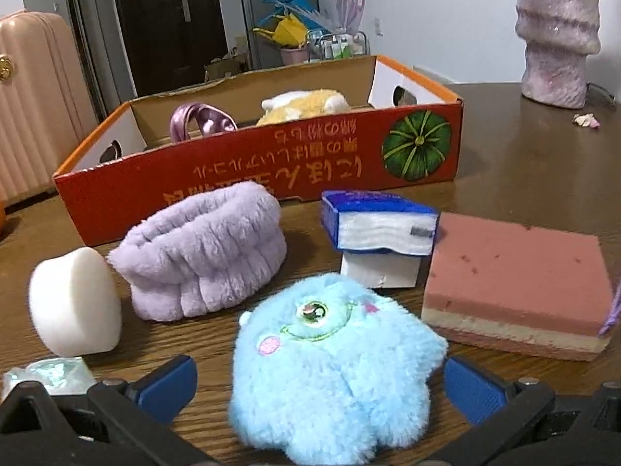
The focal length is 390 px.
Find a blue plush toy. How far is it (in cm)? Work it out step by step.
Pixel: (333, 364)
Edge pixels: (235, 347), (429, 397)
Size in pixels = √((429 − 235)² + (397 − 347)²) = 200 px
Physical size ≈ 8.0 cm
Depth = focal length × physical size ÷ size in pixels = 390 × 8.0 ÷ 200 = 15.6 cm
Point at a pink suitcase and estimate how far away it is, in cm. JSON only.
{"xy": [21, 134], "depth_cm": 33.2}
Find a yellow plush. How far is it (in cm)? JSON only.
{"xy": [290, 105], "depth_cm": 33.6}
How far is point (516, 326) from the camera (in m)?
0.162
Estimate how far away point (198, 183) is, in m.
0.271
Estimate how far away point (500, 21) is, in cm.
79.4
